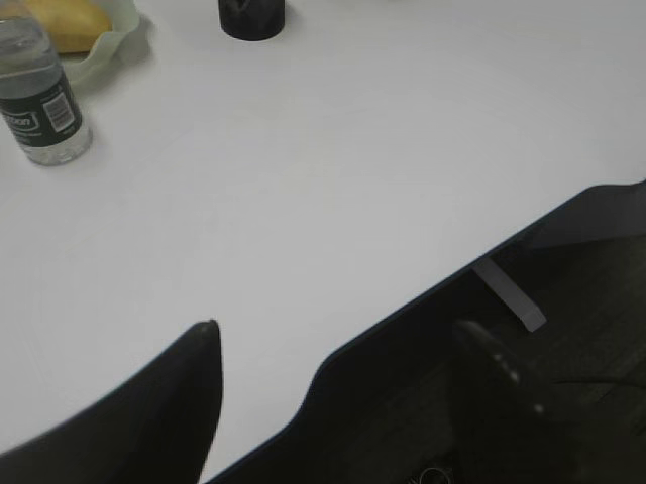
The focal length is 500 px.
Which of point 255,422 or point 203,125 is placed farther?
point 203,125

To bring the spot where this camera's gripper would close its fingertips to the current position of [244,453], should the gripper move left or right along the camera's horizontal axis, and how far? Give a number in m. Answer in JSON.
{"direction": "left", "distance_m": 0.053}

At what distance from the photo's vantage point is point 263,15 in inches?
22.30

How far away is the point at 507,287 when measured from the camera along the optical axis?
54.26 inches

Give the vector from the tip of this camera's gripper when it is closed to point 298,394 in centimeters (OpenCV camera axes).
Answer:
(-2.0, 8.3, 22.4)

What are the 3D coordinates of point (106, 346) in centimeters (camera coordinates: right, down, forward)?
(-15.5, 8.7, 35.7)

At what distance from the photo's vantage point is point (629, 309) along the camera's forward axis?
139.2 cm

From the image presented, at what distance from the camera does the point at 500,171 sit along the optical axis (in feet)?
1.574

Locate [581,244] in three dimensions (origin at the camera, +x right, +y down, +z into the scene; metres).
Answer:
(0.781, 0.062, 1.512)

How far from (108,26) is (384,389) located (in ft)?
3.271

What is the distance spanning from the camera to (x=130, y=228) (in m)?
0.419

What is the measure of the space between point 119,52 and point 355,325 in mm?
408

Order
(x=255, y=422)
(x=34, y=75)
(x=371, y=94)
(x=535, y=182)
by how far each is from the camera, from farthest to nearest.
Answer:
1. (x=371, y=94)
2. (x=535, y=182)
3. (x=34, y=75)
4. (x=255, y=422)

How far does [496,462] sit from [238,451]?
0.266 m

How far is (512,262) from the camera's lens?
1.459 m

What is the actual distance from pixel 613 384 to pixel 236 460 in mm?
1257

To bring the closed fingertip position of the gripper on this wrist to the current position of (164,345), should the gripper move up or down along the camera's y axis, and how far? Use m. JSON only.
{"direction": "down", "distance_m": 0.052}

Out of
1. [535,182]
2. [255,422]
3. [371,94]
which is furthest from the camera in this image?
[371,94]

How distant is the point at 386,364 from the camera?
1260 mm

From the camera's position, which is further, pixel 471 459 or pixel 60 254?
pixel 60 254

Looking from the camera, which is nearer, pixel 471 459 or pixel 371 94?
pixel 471 459

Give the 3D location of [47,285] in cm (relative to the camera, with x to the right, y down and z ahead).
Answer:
(-21.1, 4.7, 38.3)

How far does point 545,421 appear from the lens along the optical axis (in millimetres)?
76

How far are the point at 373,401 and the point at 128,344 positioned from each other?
947 millimetres

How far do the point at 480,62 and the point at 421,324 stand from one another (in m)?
0.881

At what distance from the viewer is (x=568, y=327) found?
134.7cm

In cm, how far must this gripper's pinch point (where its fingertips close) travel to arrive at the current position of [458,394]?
2.9
